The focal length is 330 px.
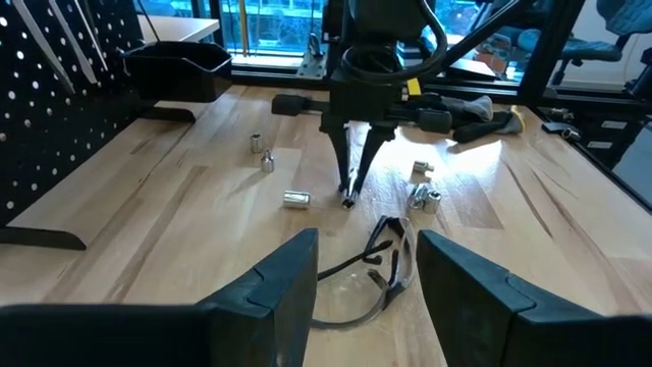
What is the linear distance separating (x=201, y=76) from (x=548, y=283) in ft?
1.378

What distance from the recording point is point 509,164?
0.446 m

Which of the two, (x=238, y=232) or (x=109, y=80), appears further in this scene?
(x=109, y=80)

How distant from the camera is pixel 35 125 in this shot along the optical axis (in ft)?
0.964

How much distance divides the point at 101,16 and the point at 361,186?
35.1cm

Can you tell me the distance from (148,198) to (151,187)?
0.019 meters

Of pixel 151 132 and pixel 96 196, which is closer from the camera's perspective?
pixel 96 196

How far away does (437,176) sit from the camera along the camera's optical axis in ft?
1.352

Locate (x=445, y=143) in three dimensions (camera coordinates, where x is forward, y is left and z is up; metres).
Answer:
(0.484, -0.171, 0.064)

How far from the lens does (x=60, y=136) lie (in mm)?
323

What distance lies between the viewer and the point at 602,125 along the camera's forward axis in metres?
0.636

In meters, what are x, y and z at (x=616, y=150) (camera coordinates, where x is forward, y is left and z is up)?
(0.661, -0.584, 0.074)

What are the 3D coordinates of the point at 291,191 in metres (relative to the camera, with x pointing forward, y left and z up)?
(0.371, 0.042, -0.005)

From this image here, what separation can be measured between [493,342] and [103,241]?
0.330m

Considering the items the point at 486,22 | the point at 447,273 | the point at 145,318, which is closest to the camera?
the point at 145,318

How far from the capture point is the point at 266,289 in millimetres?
66

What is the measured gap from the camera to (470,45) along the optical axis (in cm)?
57.8

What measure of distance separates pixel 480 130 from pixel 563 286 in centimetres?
27.5

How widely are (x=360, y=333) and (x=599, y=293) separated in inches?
8.50

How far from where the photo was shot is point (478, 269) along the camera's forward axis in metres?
0.073

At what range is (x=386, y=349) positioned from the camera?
23.1 centimetres

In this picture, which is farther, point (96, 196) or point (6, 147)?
point (96, 196)

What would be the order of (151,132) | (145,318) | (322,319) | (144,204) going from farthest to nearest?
(151,132), (144,204), (322,319), (145,318)
